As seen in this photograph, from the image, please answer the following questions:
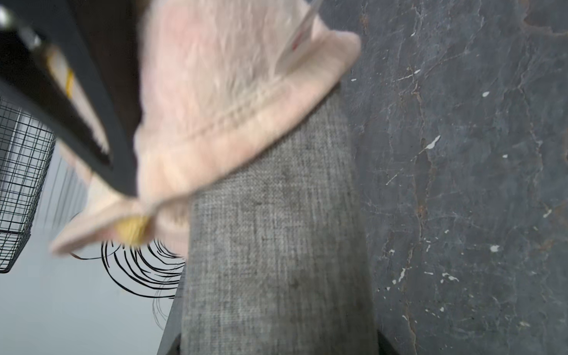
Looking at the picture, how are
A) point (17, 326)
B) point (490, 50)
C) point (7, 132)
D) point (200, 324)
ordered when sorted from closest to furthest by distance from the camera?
point (200, 324)
point (490, 50)
point (7, 132)
point (17, 326)

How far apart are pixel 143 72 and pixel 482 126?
26.5 centimetres

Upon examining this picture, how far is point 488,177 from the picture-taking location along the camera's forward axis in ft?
0.709

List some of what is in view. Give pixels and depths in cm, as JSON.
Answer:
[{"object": "eyeglass case", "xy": [277, 276], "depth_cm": 7.5}, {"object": "towel", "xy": [228, 77], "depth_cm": 7.5}]

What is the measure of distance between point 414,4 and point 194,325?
38.5cm

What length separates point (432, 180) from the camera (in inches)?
9.87

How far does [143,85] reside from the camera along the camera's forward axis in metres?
0.078

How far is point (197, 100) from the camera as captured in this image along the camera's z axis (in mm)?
76

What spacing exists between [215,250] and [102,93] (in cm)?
5.2

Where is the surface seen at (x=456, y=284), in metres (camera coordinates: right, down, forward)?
(0.145, 0.085, 0.213)

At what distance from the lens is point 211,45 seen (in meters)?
0.072

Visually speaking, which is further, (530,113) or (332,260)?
(530,113)

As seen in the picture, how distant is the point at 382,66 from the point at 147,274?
69.6cm

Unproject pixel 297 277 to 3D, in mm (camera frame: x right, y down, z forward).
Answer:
(4, 28, 75)

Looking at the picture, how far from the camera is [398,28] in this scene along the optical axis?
328mm

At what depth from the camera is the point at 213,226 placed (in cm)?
8.0

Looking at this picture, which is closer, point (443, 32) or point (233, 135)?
point (233, 135)

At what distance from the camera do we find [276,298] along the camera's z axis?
0.073m
